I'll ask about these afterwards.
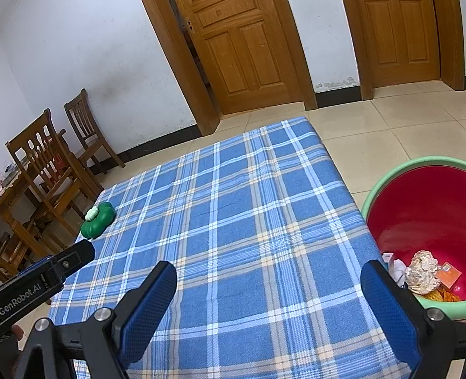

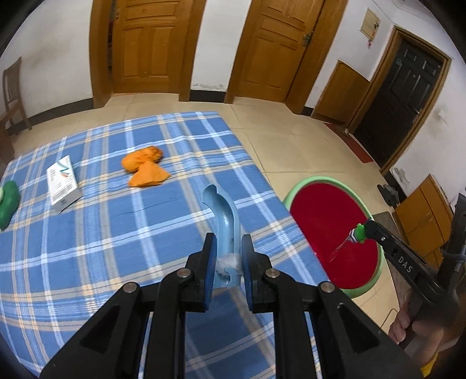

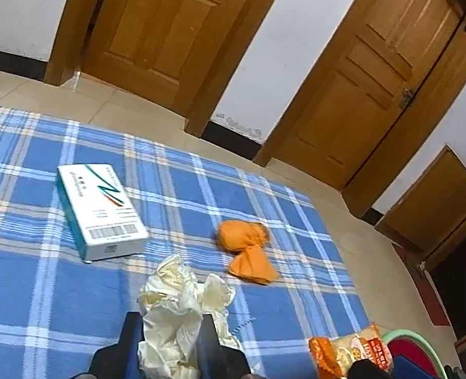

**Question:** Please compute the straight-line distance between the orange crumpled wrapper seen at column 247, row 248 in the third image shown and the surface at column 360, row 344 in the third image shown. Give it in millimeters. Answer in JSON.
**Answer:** {"answer_mm": 132}

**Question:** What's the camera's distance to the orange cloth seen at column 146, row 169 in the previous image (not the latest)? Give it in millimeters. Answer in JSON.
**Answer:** {"answer_mm": 216}

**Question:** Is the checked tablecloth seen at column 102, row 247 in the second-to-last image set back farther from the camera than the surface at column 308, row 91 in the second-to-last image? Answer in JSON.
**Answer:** {"answer": false}

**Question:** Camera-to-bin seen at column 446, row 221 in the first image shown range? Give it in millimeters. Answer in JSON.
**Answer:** {"answer_mm": 311}

